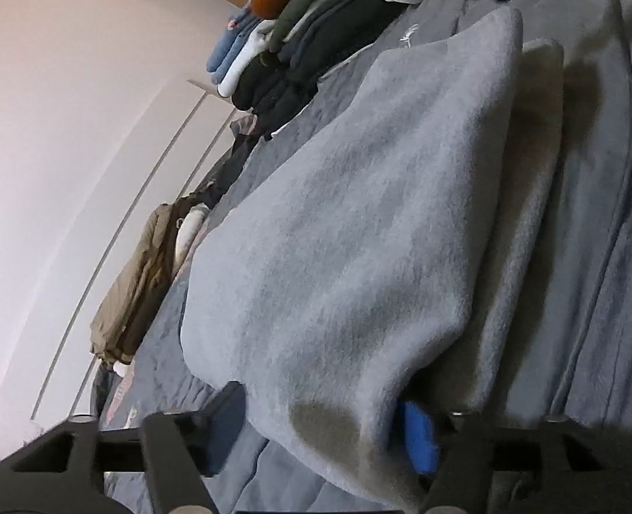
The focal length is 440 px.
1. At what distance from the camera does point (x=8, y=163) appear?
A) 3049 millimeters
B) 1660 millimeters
B
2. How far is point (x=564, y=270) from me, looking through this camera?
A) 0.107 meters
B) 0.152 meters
B
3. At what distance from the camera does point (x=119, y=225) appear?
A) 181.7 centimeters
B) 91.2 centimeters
A
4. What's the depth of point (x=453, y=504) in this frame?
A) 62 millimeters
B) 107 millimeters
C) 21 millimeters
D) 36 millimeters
A
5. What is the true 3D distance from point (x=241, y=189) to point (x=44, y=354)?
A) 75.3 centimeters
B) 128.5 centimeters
B
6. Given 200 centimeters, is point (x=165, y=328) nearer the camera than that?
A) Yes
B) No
A
